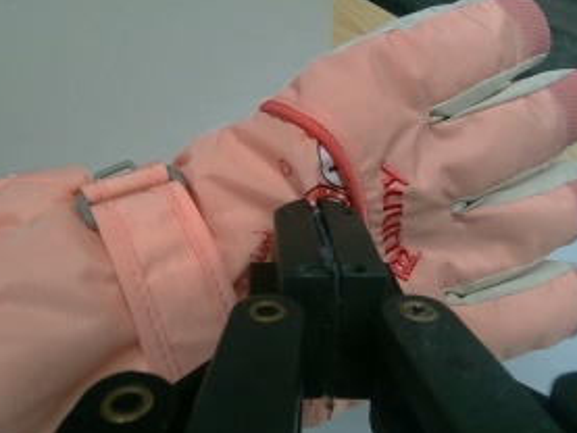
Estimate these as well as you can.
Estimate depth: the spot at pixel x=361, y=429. 214 millimeters
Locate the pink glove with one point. x=234, y=190
